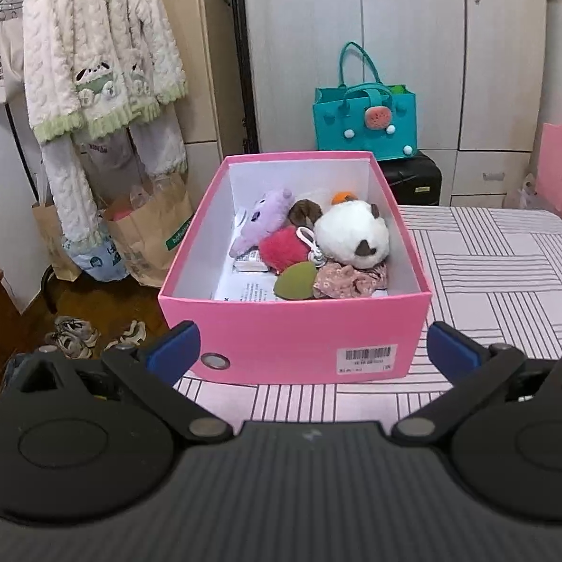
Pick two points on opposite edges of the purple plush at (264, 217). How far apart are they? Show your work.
Actual size ~ 10.6 cm
Edge pixels: (228, 254), (291, 191)
Size in the image = sqrt((291 - 228)**2 + (254 - 191)**2) = 89 px
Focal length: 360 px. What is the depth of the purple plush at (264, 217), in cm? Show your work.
Depth = focal length * actual size / size in the image = 360 * 10.6 / 89 = 42.9 cm
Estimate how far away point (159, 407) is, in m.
0.06
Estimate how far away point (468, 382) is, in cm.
7.3
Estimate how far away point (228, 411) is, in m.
0.28
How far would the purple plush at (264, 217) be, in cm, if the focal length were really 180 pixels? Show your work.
Depth = focal length * actual size / size in the image = 180 * 10.6 / 89 = 21.4 cm
